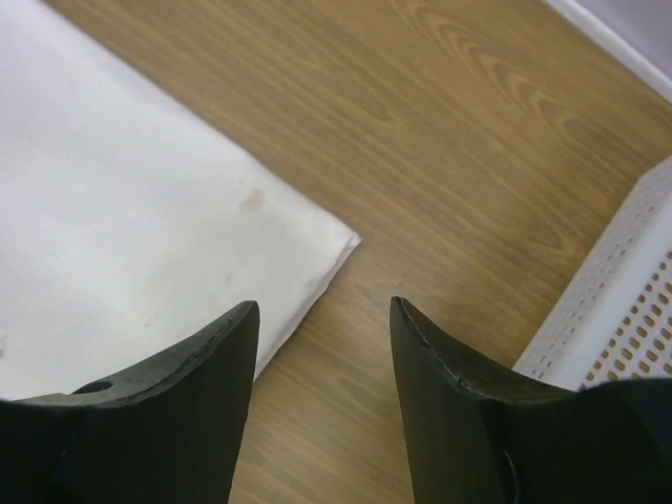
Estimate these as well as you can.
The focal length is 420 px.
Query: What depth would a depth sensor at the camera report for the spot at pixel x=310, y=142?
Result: Seen from the camera, the spot at pixel x=310, y=142 lies at a depth of 281 millimeters.
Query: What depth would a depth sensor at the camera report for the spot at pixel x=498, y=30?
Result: Seen from the camera, the spot at pixel x=498, y=30 lies at a depth of 293 millimeters.
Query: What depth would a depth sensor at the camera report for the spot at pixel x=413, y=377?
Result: Seen from the camera, the spot at pixel x=413, y=377 lies at a depth of 110 millimeters.
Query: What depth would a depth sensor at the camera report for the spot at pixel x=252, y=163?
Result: Seen from the camera, the spot at pixel x=252, y=163 lies at a depth of 268 millimeters.
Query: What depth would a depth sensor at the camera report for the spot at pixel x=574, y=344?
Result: Seen from the camera, the spot at pixel x=574, y=344 lies at a depth of 188 millimeters.
